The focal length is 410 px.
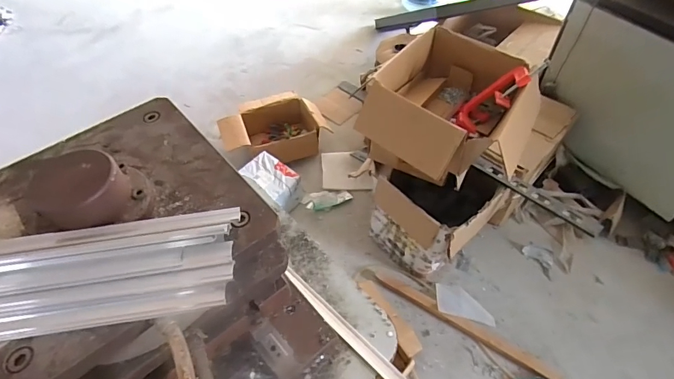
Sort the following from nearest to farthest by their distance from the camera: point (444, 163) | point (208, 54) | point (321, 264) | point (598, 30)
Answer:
1. point (321, 264)
2. point (444, 163)
3. point (598, 30)
4. point (208, 54)

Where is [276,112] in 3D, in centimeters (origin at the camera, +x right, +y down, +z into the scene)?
(-29.0, -36.8, 194.9)

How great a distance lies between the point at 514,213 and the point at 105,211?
1692 millimetres

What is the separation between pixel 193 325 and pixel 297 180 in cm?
133.6

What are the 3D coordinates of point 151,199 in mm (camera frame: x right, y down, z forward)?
(-157, 9, 345)

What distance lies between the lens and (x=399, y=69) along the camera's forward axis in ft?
4.087

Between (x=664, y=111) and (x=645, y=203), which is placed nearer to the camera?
(x=664, y=111)

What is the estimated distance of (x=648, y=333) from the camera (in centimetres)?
143.4

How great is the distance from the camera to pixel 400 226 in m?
1.454

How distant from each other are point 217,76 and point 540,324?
6.338 ft

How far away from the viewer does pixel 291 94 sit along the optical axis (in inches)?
79.18

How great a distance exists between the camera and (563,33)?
1.513 metres

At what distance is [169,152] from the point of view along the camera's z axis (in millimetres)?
387

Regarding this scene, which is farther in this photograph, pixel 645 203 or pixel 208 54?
pixel 208 54

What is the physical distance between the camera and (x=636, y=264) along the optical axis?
1572mm

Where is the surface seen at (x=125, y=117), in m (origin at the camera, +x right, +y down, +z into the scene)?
(-0.216, -0.074, 0.419)

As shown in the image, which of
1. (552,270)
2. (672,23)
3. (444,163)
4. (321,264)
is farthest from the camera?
(552,270)

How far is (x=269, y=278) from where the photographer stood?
0.372m

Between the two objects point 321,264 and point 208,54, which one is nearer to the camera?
point 321,264

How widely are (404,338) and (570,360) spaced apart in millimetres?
609

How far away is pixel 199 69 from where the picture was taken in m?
2.187

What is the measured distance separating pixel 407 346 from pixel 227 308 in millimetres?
1033

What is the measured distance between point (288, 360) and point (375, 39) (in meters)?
2.357
